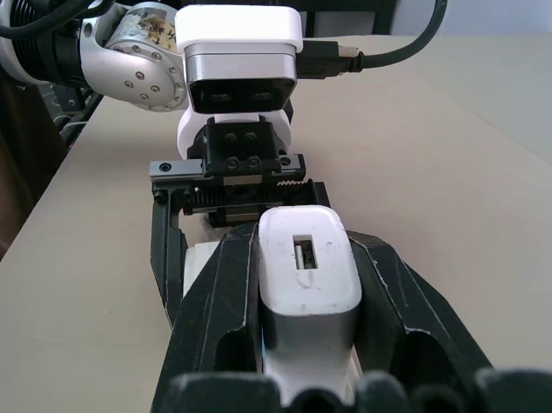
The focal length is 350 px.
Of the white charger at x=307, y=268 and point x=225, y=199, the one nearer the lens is the white charger at x=307, y=268.
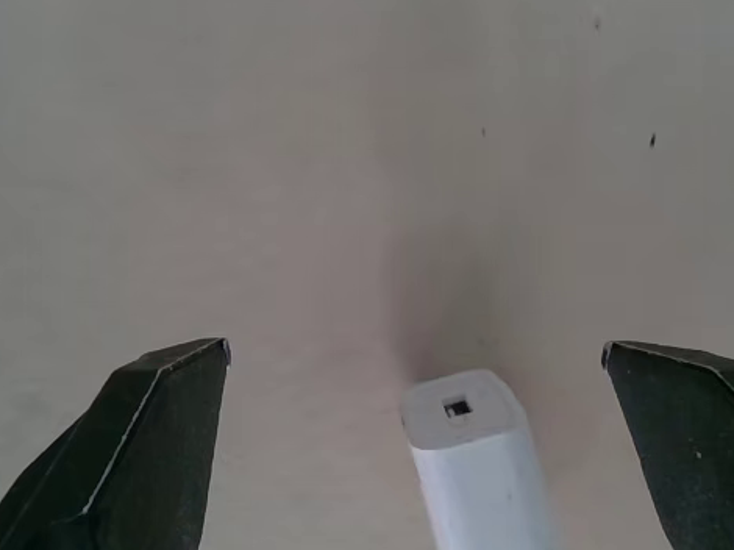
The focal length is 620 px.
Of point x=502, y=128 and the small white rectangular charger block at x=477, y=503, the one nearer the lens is the small white rectangular charger block at x=477, y=503.
